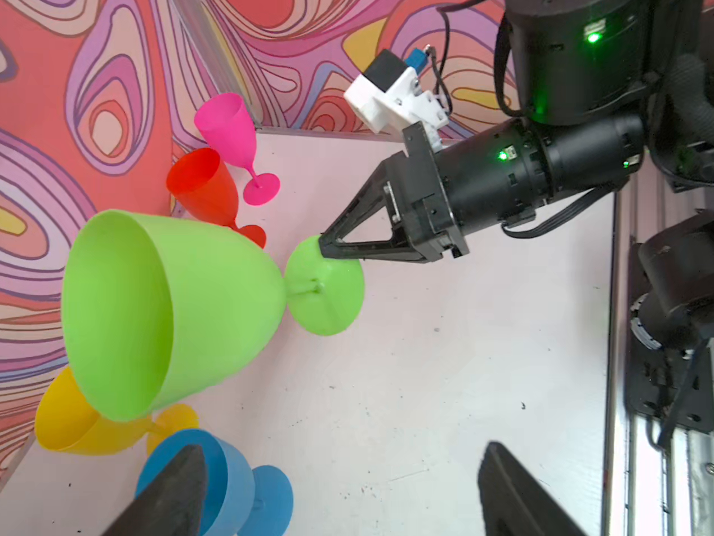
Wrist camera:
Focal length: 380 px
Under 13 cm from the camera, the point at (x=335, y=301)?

no

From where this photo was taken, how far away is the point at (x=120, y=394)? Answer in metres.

0.170 m

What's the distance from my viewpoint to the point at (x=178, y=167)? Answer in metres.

0.526 m

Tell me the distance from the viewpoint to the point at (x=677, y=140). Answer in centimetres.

20.4 cm

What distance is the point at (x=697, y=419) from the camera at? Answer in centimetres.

39.5 cm

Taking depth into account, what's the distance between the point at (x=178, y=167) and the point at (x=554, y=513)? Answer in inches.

22.3 in

